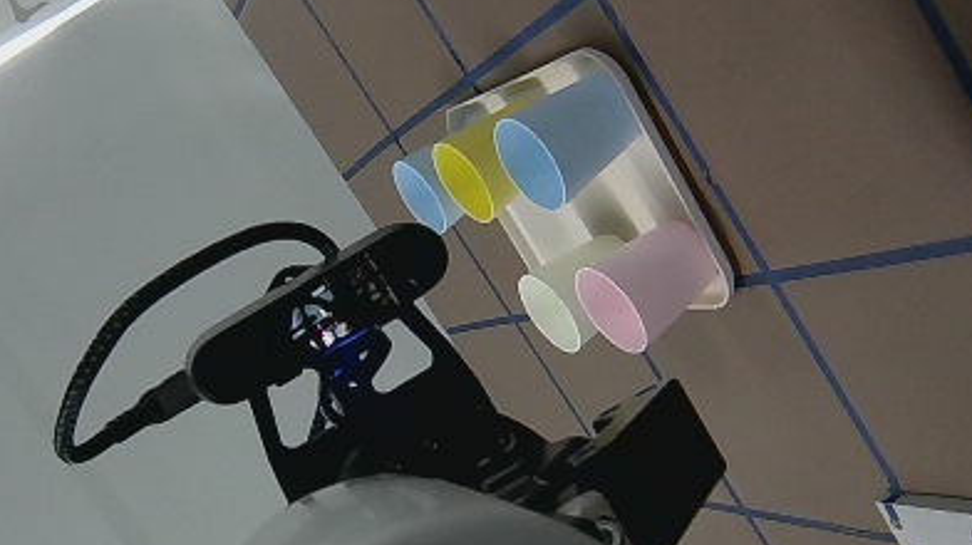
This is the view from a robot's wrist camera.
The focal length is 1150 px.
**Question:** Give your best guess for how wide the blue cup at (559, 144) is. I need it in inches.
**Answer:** ~2.6 inches

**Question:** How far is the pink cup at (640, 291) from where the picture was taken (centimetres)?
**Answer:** ~83.3 centimetres

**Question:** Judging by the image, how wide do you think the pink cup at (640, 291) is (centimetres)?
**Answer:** ~6.4 centimetres

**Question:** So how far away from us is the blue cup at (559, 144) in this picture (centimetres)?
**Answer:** ~79.6 centimetres

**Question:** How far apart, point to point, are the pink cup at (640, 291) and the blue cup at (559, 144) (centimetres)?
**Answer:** ~12.3 centimetres

